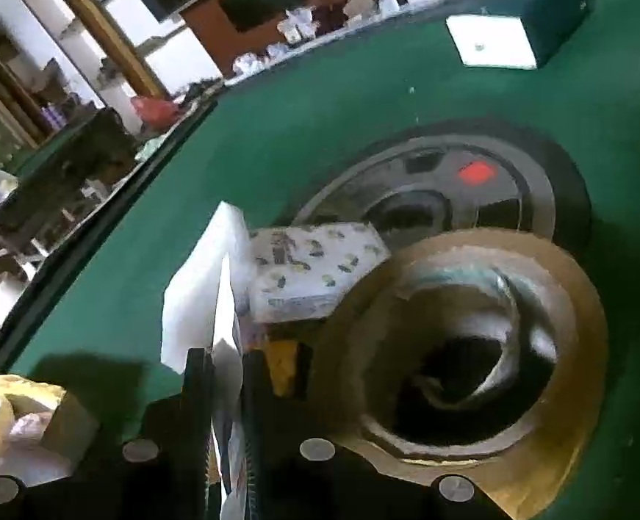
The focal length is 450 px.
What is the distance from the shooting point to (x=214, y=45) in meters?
2.734

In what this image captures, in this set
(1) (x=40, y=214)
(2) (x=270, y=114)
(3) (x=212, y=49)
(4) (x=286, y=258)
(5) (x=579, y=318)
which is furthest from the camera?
(3) (x=212, y=49)

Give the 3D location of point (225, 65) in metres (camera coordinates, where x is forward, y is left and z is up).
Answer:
(2.834, 0.592, 1.327)

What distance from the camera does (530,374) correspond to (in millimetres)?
156

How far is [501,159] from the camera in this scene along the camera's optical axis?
0.976 ft

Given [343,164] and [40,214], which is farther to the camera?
[40,214]

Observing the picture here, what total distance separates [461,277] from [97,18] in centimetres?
345.4

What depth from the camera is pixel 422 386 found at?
0.602 ft

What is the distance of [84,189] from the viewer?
204.8 centimetres

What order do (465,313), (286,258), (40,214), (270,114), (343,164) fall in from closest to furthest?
(465,313)
(286,258)
(343,164)
(270,114)
(40,214)

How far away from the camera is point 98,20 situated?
2.680 meters

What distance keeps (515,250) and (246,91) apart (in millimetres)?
651

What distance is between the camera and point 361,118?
17.40 inches

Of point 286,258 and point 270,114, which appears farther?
point 270,114

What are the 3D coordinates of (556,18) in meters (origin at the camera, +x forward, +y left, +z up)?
(0.351, -0.242, 0.225)

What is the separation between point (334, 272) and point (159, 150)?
0.539 metres

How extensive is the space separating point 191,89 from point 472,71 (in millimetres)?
2984

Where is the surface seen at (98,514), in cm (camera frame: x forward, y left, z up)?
(6.0, 3.4, -4.3)

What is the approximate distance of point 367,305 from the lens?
18.6cm

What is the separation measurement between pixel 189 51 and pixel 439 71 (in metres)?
2.905

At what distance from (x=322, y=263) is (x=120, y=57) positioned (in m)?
3.383

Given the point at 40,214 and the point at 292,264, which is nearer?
the point at 292,264

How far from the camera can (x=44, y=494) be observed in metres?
0.063
